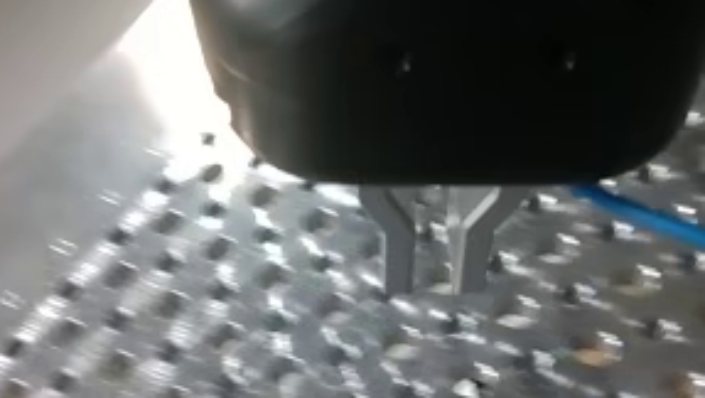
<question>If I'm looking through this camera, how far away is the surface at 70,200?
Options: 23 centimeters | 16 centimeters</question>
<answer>23 centimeters</answer>
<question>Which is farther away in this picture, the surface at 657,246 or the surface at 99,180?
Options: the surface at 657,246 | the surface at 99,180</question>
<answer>the surface at 99,180</answer>
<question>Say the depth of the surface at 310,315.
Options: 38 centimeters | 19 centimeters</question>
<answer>19 centimeters</answer>
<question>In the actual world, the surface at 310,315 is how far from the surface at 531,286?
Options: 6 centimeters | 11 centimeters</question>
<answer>6 centimeters</answer>
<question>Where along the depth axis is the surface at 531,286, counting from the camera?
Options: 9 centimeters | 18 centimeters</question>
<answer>18 centimeters</answer>
